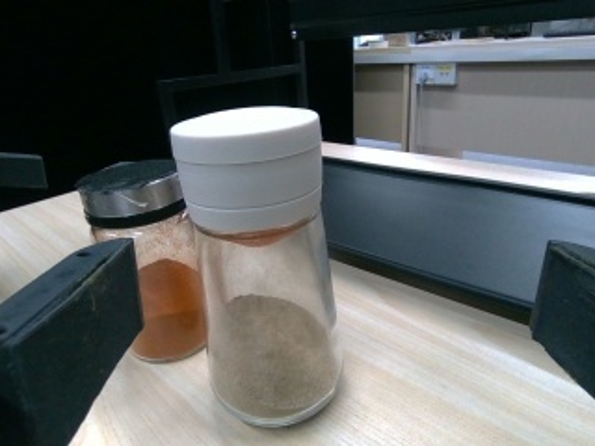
* **the spot at x=357, y=281 observed depth (centimetres):** 30.8
* **estimated 3D distance, the spot at x=106, y=188 to the spot at x=357, y=281 (centimetres):** 18.6
* **the spot at x=132, y=363 camera distance (centimetres):** 24.7
* **the spot at x=510, y=77 camera distance (centimetres):** 142.0
* **direct distance the spot at x=132, y=363–the spot at x=25, y=164 (centimetres):** 20.1
